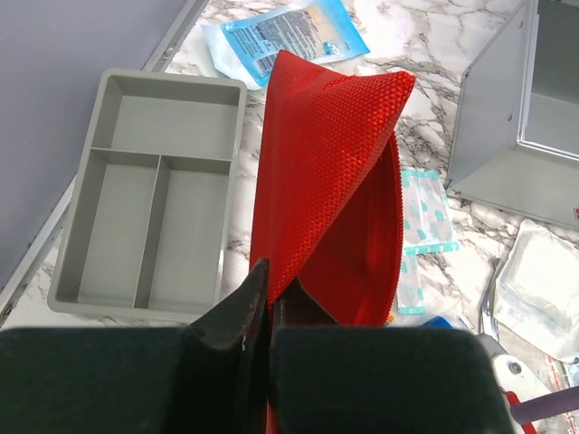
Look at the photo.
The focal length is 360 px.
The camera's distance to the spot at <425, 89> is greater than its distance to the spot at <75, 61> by 72 mm.
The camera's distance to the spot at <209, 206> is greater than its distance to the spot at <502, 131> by 71 mm.
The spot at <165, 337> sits 33 mm from the camera.
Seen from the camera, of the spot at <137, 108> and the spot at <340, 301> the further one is the spot at <137, 108>.
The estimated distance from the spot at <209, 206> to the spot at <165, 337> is 329 mm.
